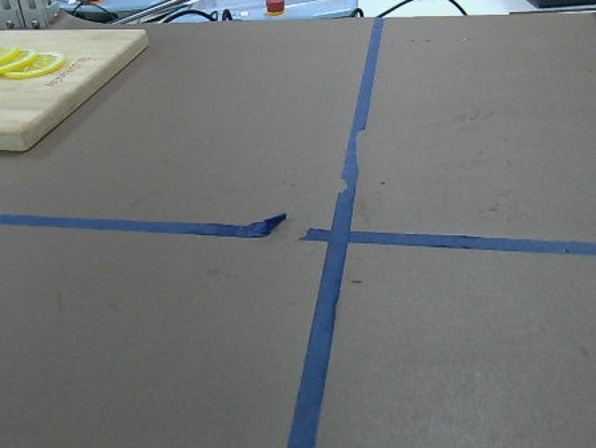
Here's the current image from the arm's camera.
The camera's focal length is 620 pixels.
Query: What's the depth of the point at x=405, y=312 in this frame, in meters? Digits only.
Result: 0.290
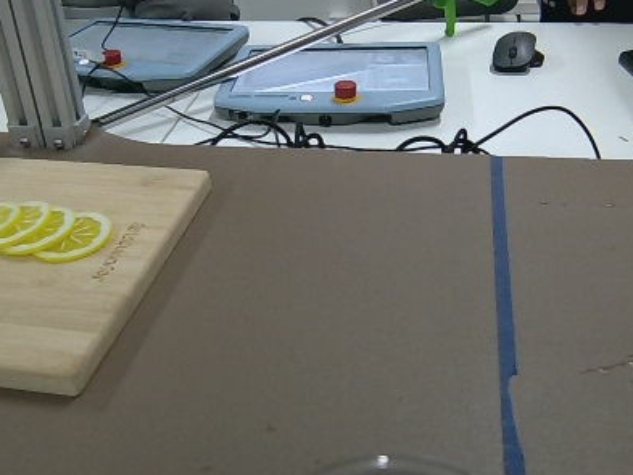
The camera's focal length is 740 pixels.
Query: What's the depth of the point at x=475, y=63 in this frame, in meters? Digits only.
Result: 1.104
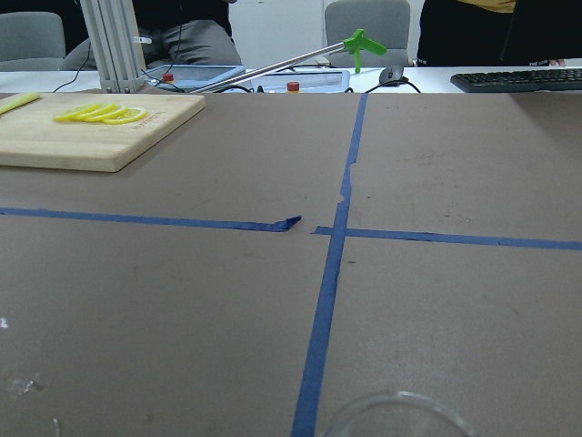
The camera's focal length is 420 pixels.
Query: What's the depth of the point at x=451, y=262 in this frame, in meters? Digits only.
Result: 0.286
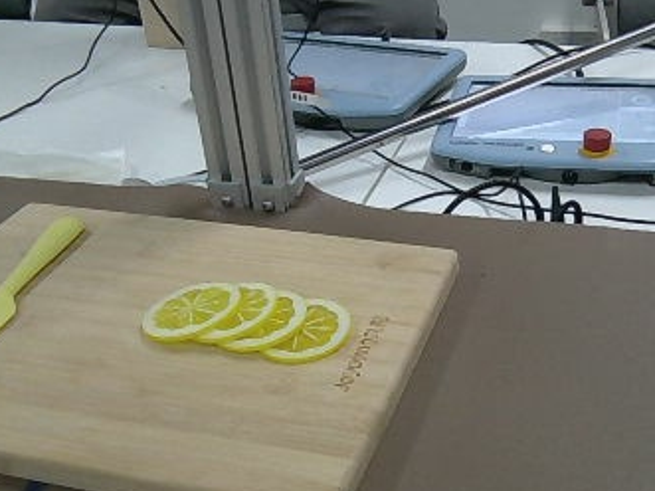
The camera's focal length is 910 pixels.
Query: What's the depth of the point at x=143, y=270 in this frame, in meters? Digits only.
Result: 0.618
